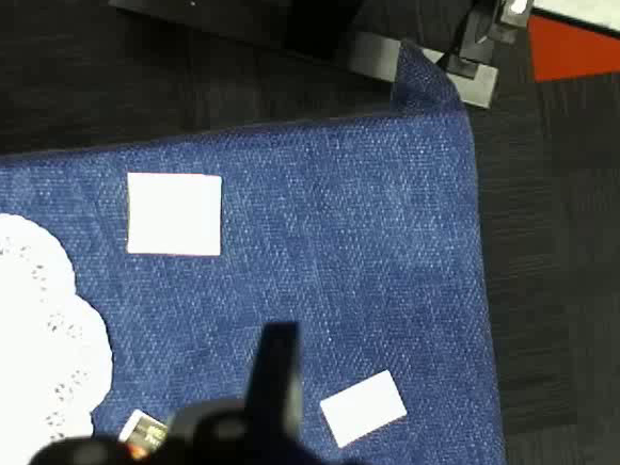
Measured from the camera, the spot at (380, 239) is 0.58 meters away.
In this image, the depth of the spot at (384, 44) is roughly 1.28 meters.
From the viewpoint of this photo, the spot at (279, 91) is 1.29 meters away.
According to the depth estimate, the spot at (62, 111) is 1.26 meters from the camera.
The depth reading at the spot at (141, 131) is 1.28 meters.
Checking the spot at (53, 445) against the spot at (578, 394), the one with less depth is the spot at (53, 445).
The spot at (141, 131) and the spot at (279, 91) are 0.23 meters apart.
